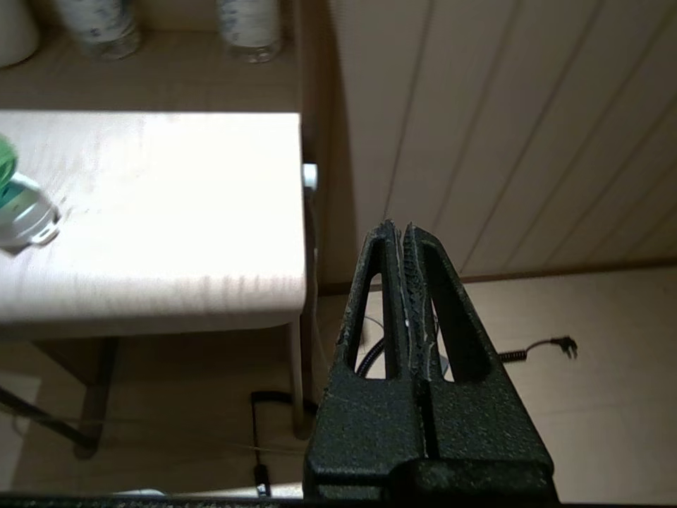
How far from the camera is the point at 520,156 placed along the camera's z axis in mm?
743

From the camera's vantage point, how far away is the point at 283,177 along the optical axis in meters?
0.428

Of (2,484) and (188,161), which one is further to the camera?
(2,484)

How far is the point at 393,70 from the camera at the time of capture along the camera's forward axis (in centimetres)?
58.7

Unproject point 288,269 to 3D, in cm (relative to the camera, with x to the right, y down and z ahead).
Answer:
(-4.0, 1.2, 36.8)

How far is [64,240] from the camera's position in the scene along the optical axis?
38.0cm

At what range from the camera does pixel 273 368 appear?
3.380 ft

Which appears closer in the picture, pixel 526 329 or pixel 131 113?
pixel 131 113

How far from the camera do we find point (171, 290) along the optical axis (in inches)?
14.16

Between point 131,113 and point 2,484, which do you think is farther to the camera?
point 2,484

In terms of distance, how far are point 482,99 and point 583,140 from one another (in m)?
0.217

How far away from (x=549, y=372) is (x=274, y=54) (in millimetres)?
962

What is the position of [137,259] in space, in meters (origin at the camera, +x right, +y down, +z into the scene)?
(-0.160, 0.005, 0.371)

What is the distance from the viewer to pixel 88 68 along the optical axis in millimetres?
506

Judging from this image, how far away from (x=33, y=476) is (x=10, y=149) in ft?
2.834

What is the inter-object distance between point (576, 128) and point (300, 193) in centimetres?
51.9

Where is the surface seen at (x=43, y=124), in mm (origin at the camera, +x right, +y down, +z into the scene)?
(-287, -126, 454)

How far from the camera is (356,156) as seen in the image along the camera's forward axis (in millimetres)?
714

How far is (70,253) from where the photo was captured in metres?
0.373

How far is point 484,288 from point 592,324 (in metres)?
0.295

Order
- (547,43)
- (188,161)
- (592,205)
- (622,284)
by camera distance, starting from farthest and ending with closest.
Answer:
1. (622,284)
2. (592,205)
3. (547,43)
4. (188,161)

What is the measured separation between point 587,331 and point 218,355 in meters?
0.913

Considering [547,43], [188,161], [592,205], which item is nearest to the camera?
[188,161]
